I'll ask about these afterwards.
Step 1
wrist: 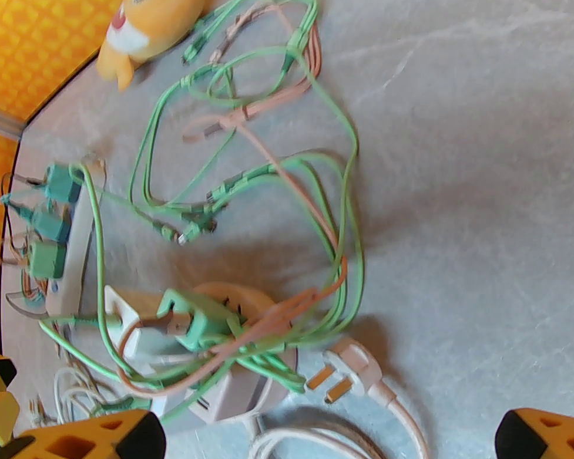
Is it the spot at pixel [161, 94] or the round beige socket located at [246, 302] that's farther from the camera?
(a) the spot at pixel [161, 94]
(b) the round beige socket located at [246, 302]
a
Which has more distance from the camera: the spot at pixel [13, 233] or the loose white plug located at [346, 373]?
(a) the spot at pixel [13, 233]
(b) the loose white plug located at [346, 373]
a
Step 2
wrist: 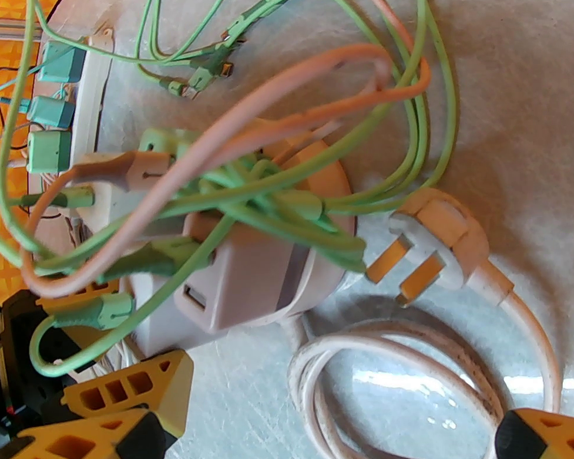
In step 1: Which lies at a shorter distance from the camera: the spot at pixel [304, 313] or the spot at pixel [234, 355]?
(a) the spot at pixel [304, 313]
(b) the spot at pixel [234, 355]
b
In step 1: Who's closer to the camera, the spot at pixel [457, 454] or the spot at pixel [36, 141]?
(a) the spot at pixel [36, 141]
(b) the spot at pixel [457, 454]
b
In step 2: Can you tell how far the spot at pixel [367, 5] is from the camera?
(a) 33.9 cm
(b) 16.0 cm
b
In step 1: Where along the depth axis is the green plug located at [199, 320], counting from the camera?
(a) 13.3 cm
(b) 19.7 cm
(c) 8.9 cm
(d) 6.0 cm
b
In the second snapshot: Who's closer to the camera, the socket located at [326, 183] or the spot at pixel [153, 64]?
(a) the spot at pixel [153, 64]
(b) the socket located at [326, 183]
b
